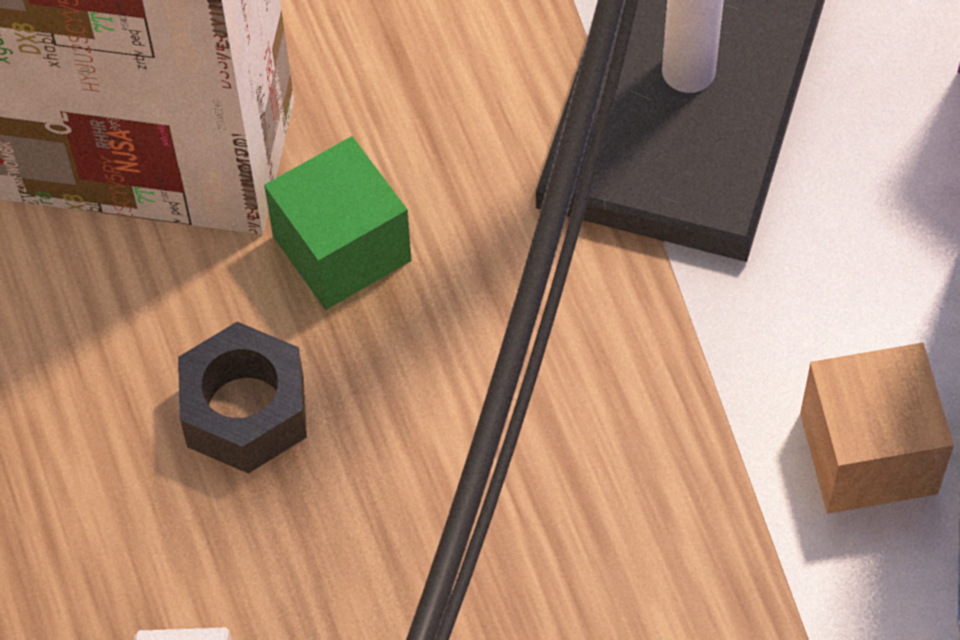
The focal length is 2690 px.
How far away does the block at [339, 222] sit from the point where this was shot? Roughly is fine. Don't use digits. eighty-six centimetres
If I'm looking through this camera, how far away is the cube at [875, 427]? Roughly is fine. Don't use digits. eighty-two centimetres
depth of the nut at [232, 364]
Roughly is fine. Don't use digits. eighty-six centimetres
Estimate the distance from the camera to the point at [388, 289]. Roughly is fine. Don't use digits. eighty-eight centimetres
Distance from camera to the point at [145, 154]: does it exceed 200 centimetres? no
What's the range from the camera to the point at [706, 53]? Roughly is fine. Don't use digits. eighty-eight centimetres
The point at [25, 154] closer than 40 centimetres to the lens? no
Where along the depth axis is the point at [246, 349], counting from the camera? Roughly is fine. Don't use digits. eighty-five centimetres
